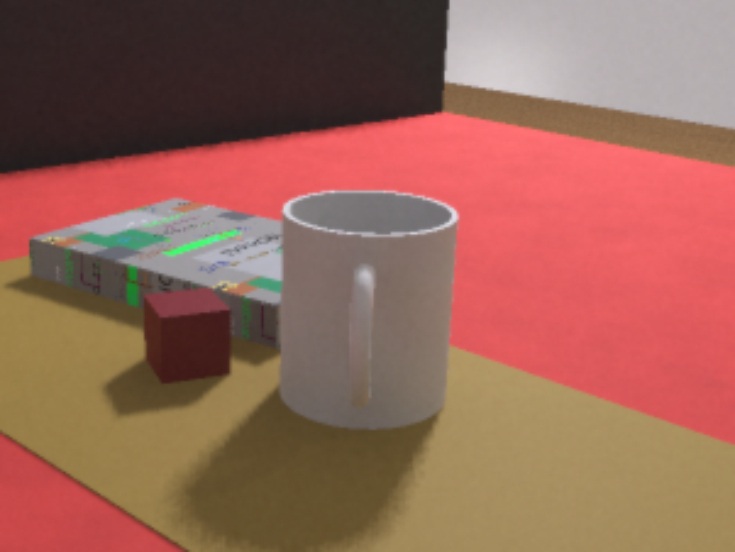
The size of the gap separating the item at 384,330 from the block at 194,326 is 3.0 cm.
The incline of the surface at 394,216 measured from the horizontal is 90°.
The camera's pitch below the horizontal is 19°.
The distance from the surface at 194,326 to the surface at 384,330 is 11.3 cm.
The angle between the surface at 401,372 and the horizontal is 90°.
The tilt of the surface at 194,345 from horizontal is 90°.
